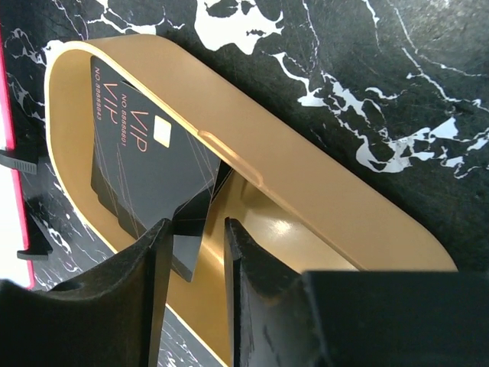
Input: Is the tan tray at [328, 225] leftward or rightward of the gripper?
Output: Right, no doubt.
